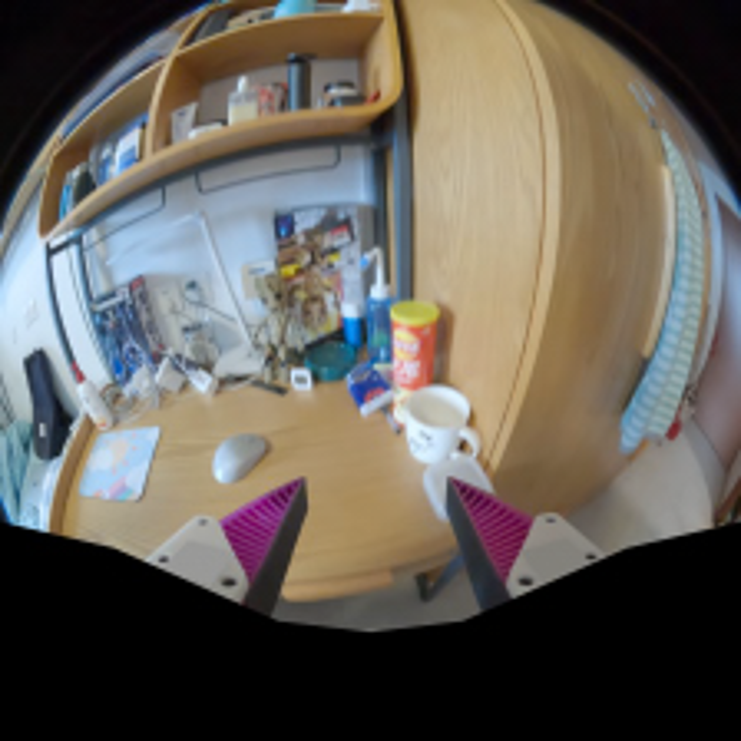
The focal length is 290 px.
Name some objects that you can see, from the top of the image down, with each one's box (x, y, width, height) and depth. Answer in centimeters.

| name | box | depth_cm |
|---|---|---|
| blue pump bottle | [367, 248, 27, 119] | 58.5 |
| white plastic lid | [370, 284, 20, 17] | 58.4 |
| red chip canister | [390, 301, 50, 122] | 39.8 |
| white plastic lid | [341, 301, 23, 17] | 65.3 |
| green bowl | [304, 341, 53, 39] | 64.7 |
| blue small box | [347, 364, 47, 53] | 56.6 |
| white small cube | [291, 367, 23, 23] | 61.2 |
| white mug | [404, 384, 76, 79] | 38.7 |
| gray computer mouse | [212, 433, 56, 50] | 42.6 |

